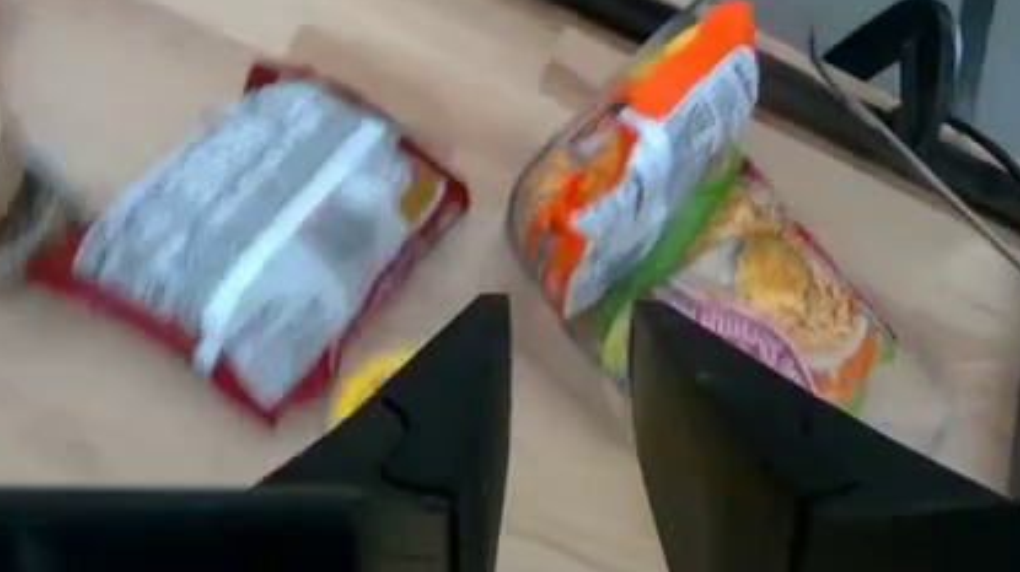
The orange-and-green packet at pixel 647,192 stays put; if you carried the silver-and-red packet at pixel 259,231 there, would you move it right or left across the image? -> right
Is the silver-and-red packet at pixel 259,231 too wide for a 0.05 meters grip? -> yes
